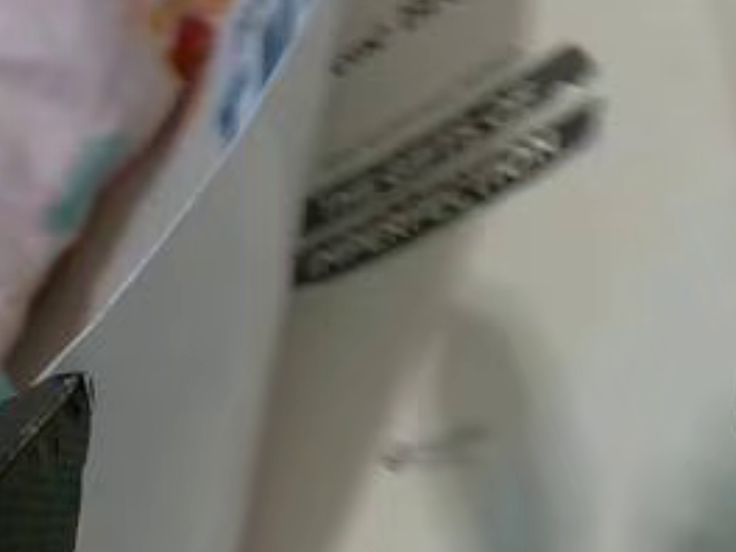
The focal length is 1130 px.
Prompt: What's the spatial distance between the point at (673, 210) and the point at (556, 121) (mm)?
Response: About 30 millimeters apart.

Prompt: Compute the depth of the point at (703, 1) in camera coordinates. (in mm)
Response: About 188 millimeters.

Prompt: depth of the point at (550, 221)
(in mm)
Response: 188 millimeters from the camera.

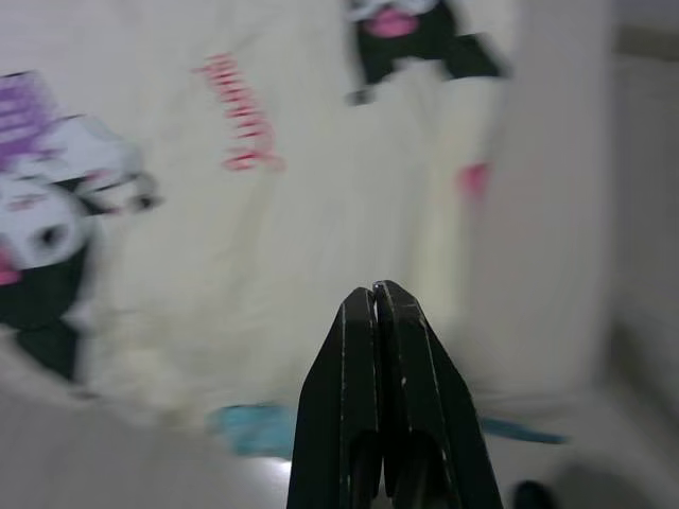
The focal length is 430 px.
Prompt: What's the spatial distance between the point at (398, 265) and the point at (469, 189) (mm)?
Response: About 99 millimeters apart.

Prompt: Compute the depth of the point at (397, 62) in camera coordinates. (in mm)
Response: About 454 millimeters.

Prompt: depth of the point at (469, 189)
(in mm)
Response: 389 millimeters from the camera.

